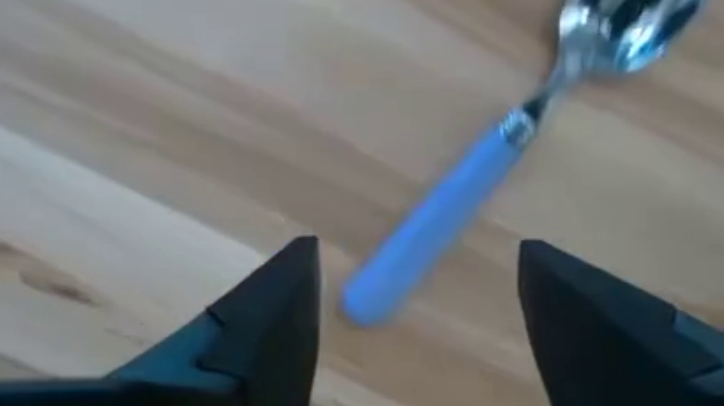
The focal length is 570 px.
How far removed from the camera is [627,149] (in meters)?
0.186

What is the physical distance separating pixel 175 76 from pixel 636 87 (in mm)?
154

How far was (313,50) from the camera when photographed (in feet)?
0.618

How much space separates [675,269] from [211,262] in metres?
0.167

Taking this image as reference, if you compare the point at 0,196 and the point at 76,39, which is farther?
the point at 0,196

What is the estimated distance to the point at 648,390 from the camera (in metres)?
0.066

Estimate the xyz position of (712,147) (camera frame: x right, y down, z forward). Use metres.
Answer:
(0.115, -0.018, 0.182)

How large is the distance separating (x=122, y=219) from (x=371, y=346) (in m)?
0.105

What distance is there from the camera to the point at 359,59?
0.188 m

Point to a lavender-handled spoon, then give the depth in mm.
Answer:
(468, 184), 192 mm

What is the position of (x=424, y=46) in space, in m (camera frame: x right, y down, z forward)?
(0.021, -0.051, 0.184)

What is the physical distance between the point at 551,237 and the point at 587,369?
12.5 centimetres

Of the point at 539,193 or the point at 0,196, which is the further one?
the point at 0,196

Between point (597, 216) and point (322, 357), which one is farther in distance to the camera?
point (322, 357)

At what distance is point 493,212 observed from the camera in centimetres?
19.9

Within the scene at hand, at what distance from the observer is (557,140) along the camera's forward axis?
188 mm

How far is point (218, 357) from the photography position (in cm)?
6.3

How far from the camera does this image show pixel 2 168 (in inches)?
8.52
